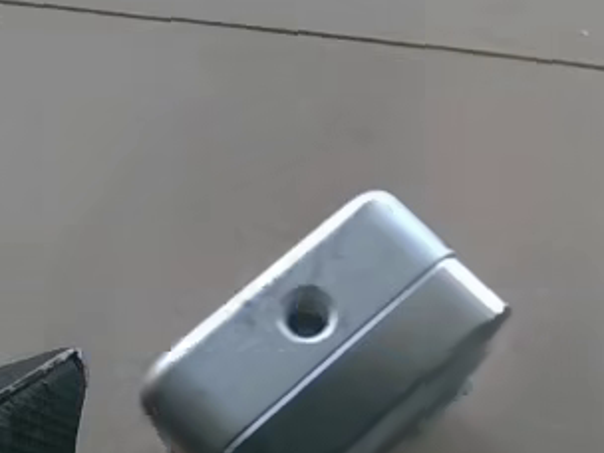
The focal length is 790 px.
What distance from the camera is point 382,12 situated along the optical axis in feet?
0.555

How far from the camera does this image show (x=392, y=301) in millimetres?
94

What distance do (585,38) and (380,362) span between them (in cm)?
10.4

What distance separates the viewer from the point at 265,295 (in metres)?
0.096

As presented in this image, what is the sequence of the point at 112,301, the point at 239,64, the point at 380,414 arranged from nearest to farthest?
1. the point at 380,414
2. the point at 112,301
3. the point at 239,64

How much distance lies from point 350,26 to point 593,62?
4.9cm

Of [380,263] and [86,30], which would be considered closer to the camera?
[380,263]

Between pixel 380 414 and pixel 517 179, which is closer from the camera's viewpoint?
pixel 380 414

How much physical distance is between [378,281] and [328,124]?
0.208ft

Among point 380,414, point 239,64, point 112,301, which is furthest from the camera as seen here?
point 239,64

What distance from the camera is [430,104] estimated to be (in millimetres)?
156

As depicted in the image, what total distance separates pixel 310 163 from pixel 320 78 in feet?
0.070

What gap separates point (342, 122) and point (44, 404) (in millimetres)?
85

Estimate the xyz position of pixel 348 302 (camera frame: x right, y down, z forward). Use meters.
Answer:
(0.006, 0.009, 0.095)

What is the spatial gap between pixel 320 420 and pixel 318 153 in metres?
0.070

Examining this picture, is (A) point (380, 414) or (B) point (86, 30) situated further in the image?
(B) point (86, 30)

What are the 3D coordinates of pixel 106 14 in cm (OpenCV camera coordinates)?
(-4.1, -4.4, 16.9)

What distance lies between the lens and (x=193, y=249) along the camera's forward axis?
13.6 centimetres

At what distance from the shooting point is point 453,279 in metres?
0.097

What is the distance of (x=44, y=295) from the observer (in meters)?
0.130

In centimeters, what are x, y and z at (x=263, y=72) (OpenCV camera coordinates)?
(-0.8, -3.0, 16.0)

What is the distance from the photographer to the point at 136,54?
162 millimetres

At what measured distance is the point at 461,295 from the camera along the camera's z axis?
95 millimetres
